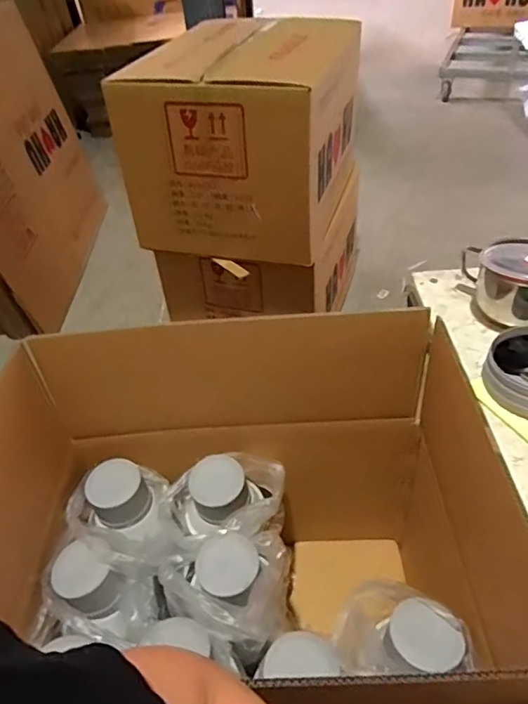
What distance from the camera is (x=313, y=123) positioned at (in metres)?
1.13

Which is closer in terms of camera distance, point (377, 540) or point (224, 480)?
point (224, 480)

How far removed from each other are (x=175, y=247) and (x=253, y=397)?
22.71 inches

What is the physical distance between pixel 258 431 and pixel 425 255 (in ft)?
5.16

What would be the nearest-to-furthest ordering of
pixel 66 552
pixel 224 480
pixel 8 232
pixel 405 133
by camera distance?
1. pixel 66 552
2. pixel 224 480
3. pixel 8 232
4. pixel 405 133

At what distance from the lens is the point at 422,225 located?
7.577 feet

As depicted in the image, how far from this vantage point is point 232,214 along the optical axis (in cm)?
130.3

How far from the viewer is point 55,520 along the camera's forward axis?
0.89 meters

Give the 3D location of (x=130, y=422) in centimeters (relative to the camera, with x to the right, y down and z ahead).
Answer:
(-25.1, 13.3, 101.0)

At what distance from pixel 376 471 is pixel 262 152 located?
71.8 centimetres

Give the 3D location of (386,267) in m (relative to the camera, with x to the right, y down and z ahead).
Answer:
(0.495, -0.342, 2.166)

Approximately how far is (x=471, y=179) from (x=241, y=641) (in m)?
2.38

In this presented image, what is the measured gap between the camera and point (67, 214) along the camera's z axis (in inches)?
83.59

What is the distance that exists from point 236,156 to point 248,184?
2.69 inches

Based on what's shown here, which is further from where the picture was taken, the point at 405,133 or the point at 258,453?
the point at 405,133

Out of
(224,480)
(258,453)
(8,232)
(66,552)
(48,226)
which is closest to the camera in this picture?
(66,552)

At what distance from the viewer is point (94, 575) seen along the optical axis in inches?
31.36

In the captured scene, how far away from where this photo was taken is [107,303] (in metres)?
2.03

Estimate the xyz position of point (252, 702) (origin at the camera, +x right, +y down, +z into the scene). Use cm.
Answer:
(-0.7, 20.5, 31.4)

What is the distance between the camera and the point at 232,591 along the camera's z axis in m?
0.79

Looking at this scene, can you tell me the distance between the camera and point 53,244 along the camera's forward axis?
197.6cm

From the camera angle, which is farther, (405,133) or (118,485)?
(405,133)

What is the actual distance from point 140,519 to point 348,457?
420 mm
